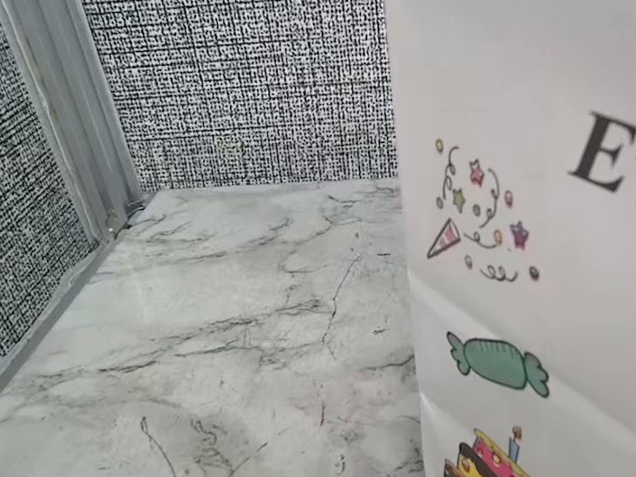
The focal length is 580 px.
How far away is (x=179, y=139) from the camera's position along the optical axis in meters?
0.517

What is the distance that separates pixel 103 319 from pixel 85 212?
14.6 centimetres

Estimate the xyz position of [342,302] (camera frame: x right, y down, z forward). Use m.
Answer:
(0.017, 0.034, 0.336)

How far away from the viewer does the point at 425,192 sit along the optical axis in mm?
150

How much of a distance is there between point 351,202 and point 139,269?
14.9 cm

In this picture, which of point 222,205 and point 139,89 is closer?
point 222,205

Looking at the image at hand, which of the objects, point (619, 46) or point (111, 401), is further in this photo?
point (111, 401)

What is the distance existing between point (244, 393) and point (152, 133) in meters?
0.292

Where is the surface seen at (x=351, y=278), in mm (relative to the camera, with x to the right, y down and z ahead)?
(23, 23, 353)

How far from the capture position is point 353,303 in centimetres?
33.3

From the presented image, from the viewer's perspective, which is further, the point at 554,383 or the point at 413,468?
the point at 413,468

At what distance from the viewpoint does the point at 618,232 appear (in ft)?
0.333

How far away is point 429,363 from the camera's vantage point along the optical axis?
182 millimetres

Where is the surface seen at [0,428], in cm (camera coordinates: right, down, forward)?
(-15.1, 8.6, 31.2)

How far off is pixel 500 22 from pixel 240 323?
0.845 ft

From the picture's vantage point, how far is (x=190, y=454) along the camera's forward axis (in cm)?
27.0

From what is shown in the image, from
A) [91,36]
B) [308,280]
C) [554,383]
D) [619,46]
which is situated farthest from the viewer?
[91,36]

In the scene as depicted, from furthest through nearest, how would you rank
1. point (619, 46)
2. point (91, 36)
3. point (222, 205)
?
point (91, 36), point (222, 205), point (619, 46)

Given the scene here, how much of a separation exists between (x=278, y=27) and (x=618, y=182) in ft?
1.310

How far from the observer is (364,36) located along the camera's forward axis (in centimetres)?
45.0

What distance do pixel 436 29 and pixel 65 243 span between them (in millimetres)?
423

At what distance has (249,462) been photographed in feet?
0.850

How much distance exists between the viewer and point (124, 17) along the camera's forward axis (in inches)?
18.89
